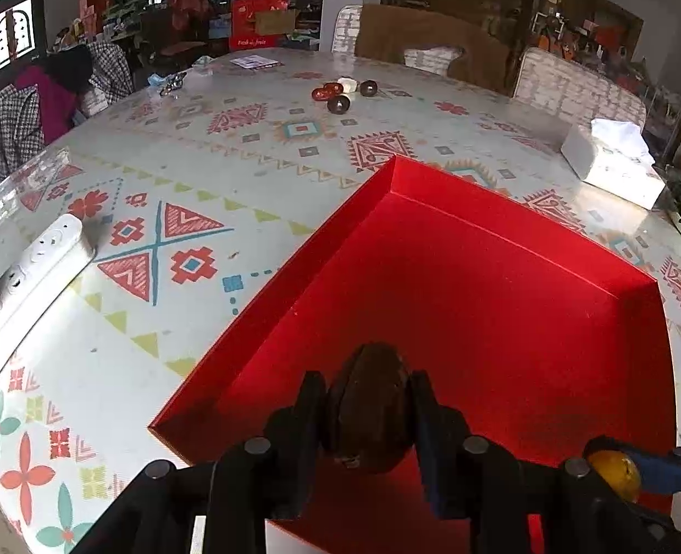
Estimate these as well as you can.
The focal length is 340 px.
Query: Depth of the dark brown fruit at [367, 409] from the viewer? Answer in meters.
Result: 0.096
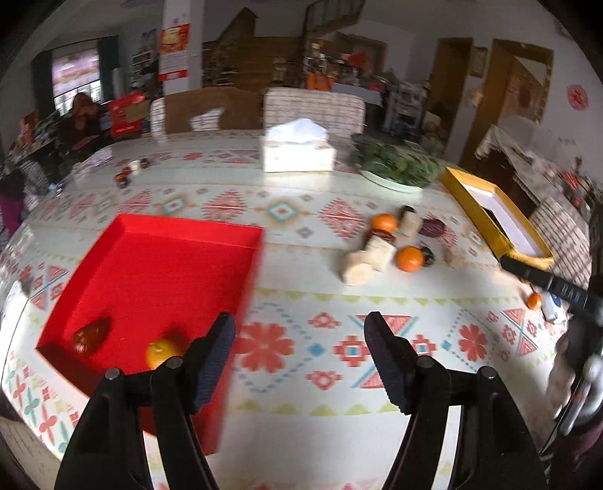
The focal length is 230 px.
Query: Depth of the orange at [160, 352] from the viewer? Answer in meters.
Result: 0.151
